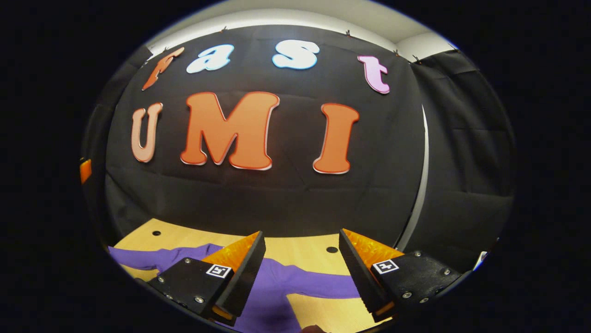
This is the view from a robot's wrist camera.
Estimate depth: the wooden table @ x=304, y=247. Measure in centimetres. around 57.1 cm
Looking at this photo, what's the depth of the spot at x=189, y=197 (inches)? around 19.1 in
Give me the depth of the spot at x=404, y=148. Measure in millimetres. around 581 mm
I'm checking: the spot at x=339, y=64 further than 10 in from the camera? yes
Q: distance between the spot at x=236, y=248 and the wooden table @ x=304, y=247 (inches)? around 22.6 in
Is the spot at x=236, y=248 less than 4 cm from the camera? no
